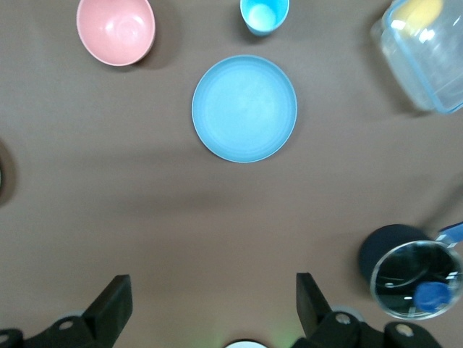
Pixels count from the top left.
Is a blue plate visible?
yes
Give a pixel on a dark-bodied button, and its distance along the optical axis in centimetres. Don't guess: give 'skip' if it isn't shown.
skip
